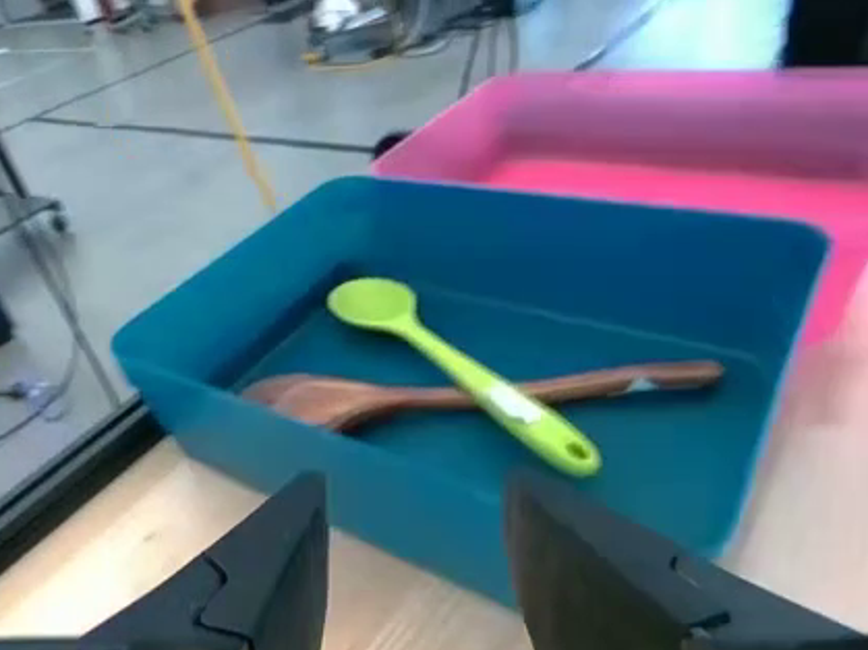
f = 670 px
The brown wooden spoon at x=334, y=404: left or right of the hand?

left

Relative to where the hand is now, is the blue tray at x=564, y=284 left or right?

right

how far from the green spoon at x=371, y=303 are the gripper tips right now

270 millimetres

How far past the fingertips, in the pointing direction, is the blue tray?

246 millimetres

